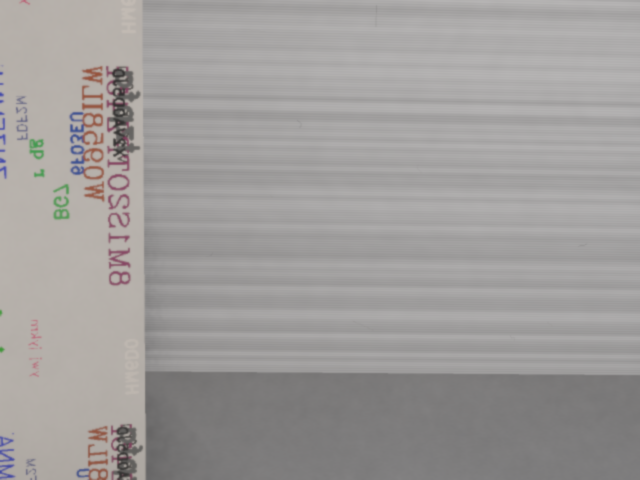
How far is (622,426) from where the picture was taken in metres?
0.239

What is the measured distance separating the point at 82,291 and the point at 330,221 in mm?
102

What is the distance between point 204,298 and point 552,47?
96mm

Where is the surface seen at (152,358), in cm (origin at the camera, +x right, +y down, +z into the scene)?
(-3.8, 2.7, 26.8)

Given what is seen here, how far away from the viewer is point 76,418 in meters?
0.173

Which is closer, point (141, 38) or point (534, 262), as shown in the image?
point (141, 38)

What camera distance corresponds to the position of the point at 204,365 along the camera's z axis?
26.9cm

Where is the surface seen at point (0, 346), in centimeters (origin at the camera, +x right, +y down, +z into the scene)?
(-4.6, 1.5, 16.7)

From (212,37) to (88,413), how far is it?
0.356 ft

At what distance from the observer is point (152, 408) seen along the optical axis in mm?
243

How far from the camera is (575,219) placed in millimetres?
266

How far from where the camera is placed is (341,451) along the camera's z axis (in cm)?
22.1

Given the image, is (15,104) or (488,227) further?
(488,227)

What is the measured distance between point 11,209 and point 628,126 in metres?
0.151

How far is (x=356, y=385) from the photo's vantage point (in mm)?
262

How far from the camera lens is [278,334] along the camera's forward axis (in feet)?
0.881

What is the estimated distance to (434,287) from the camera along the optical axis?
26.8cm

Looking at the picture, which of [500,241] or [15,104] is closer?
[15,104]

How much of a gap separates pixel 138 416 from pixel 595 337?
133mm

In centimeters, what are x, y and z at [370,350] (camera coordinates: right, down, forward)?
(1.2, 2.5, 27.0)

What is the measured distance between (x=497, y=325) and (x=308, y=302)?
44 mm
